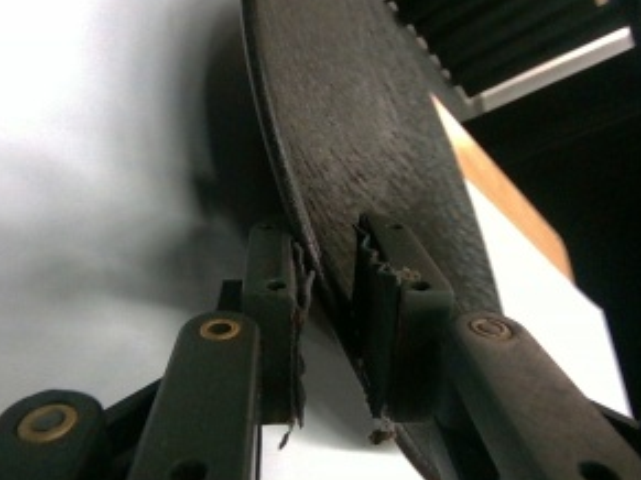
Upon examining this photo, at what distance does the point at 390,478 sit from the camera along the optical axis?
0.556 ft

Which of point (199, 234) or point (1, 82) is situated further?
point (199, 234)

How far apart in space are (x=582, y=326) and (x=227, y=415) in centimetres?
54.4

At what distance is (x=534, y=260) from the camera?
0.418 m

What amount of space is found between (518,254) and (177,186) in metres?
0.322

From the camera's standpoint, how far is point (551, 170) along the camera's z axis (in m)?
1.435

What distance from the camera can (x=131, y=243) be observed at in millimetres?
110

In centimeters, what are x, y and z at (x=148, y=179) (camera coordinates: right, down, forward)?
(-4.5, -1.6, 12.0)

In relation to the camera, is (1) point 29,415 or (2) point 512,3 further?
(2) point 512,3

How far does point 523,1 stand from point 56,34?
2173 millimetres

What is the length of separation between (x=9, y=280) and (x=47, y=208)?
1.8 centimetres

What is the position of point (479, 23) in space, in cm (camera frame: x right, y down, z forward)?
(63.6, -87.8, 197.7)

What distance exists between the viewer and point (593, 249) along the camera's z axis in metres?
1.453

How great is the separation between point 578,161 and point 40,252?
154.4 centimetres

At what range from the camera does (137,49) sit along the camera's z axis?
0.130 meters

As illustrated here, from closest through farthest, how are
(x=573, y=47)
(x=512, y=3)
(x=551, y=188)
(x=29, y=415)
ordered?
(x=29, y=415) → (x=551, y=188) → (x=512, y=3) → (x=573, y=47)

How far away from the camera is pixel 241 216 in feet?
0.476

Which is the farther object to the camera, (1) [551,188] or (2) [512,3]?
(2) [512,3]

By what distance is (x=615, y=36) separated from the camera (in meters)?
2.103

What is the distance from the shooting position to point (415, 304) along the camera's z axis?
7.8 cm

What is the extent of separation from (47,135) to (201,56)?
67mm

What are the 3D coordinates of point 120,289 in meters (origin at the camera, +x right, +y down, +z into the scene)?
(-0.045, 0.011, 0.104)

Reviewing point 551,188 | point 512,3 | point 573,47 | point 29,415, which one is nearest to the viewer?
point 29,415
